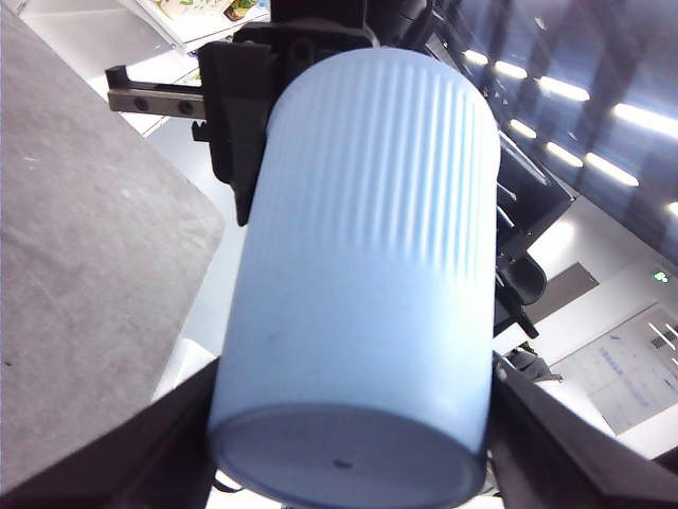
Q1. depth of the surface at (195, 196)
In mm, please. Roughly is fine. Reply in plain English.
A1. 855 millimeters from the camera.

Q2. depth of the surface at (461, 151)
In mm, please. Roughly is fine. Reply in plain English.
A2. 105 millimeters from the camera.

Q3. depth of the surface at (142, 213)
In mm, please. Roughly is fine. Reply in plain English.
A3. 692 millimeters from the camera.

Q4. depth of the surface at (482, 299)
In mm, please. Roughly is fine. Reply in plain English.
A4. 98 millimeters from the camera.

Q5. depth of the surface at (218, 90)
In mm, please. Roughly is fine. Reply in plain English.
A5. 162 millimeters from the camera.

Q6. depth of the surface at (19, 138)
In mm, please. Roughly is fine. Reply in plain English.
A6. 583 millimeters from the camera.

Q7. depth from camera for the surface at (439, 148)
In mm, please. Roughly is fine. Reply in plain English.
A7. It's 101 millimeters away.

